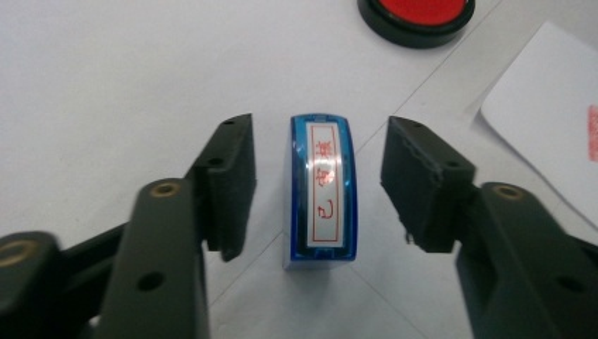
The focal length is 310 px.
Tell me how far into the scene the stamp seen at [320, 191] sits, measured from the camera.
4 inches

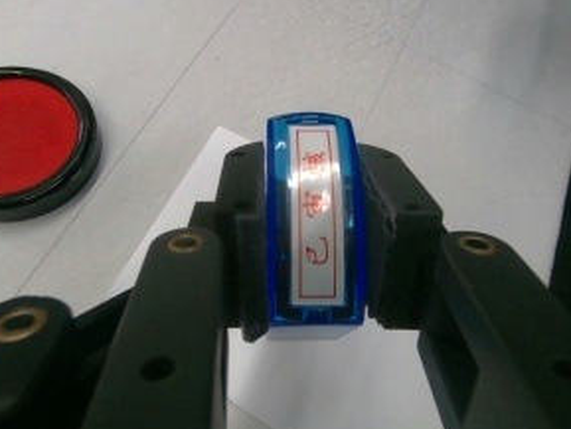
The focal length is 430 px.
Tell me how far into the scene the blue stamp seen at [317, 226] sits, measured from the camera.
4 inches

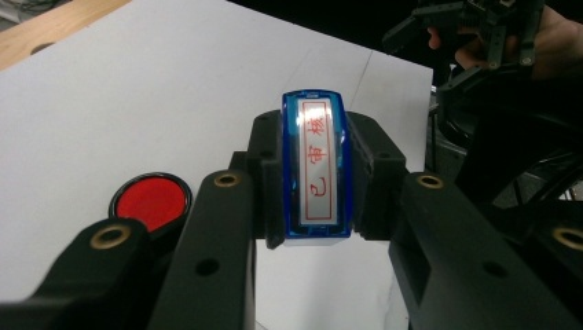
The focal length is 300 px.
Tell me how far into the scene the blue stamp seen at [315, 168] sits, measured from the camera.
4 inches

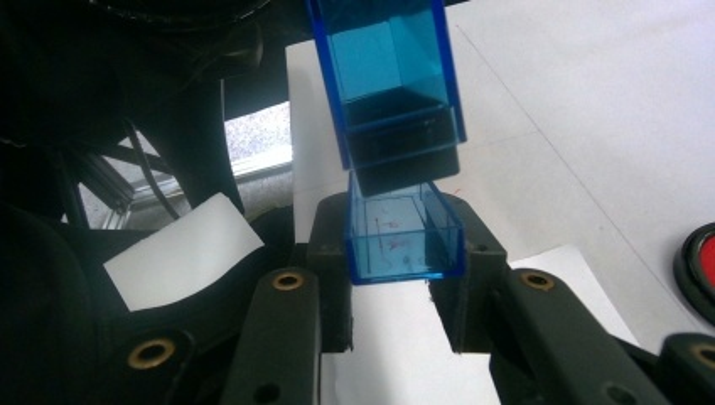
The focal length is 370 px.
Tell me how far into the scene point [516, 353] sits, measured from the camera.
3 inches

